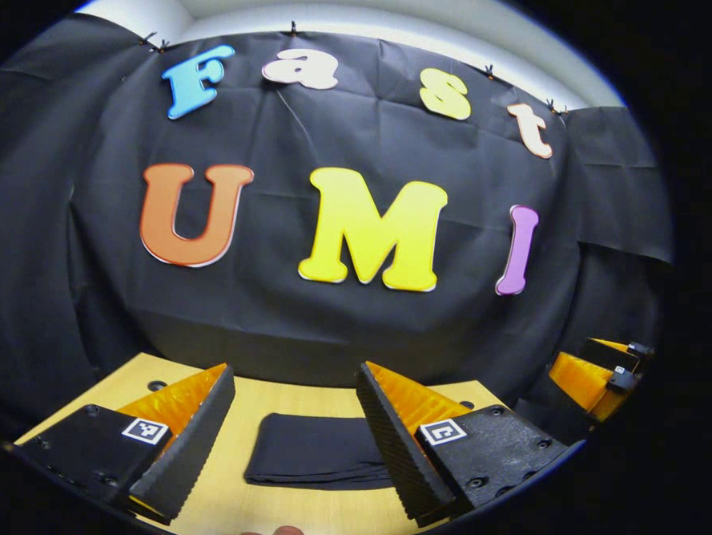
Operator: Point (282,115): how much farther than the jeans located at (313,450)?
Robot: 94mm
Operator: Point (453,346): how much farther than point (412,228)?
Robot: 100mm
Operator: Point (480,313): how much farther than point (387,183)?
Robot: 115mm
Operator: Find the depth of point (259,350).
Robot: 498mm
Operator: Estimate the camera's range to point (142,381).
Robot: 387mm
